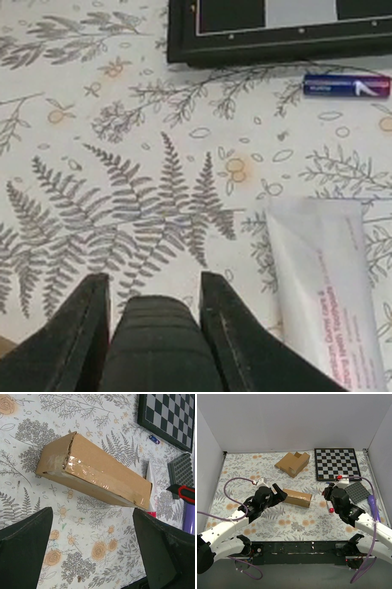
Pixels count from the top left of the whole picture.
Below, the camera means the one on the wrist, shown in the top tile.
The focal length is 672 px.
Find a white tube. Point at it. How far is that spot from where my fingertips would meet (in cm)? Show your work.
Where the fingertips would meet: at (156, 291), depth ≈ 14.9 cm
White tube: at (332, 300), depth ≈ 28.4 cm
Ahead = object depth − fingertip depth = 28.4 − 14.9 = 13.5 cm
Right of the fingertips ≈ 7.4 cm
Down from the fingertips ≈ 2.1 cm
Straight-line distance = √(ahead² + right² + down²) = √(13.5² + 7.4² + 2.1²) = 15.5 cm
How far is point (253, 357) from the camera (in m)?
0.096
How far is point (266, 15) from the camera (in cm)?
34.5
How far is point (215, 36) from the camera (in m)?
0.347
